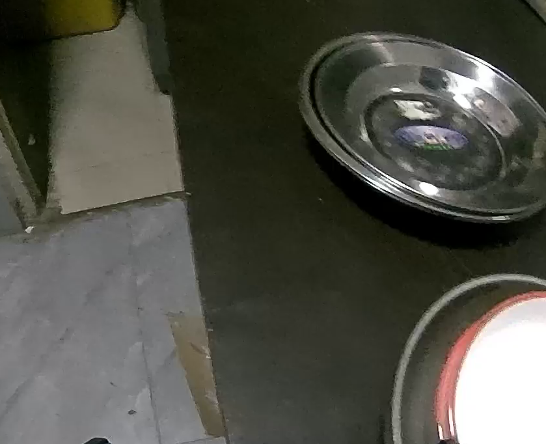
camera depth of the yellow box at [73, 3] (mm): 1472
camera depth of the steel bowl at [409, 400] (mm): 152
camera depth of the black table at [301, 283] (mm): 231
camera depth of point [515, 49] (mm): 400
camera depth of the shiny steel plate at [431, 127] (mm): 297
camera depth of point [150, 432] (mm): 858
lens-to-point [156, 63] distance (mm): 1362
